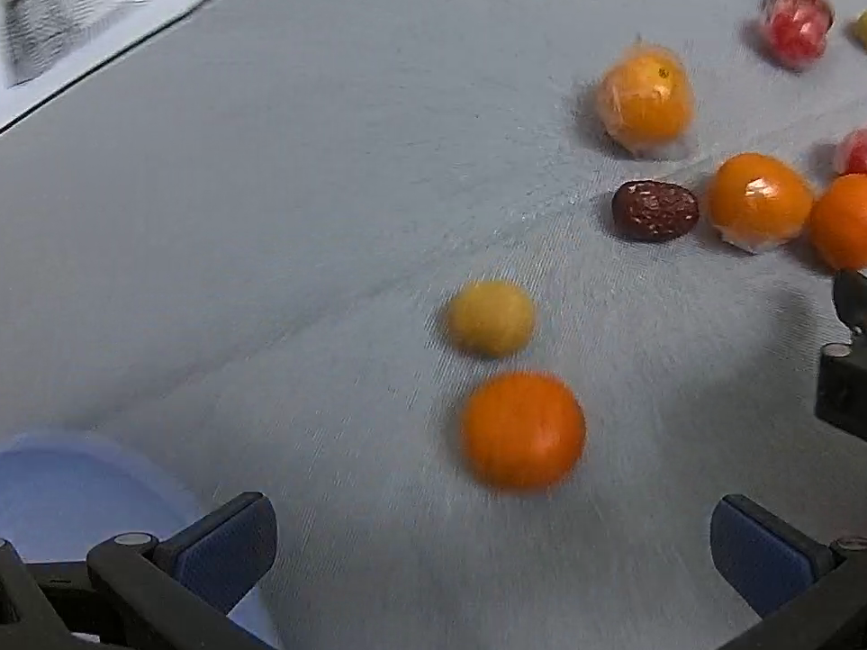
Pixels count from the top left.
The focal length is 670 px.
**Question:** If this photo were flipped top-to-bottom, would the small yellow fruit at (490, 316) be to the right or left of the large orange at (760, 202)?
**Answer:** Left.

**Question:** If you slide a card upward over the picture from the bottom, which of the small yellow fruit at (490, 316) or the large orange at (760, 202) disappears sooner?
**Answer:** The small yellow fruit.

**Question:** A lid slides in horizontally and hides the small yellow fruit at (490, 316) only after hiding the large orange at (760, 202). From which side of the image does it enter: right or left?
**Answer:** Right.

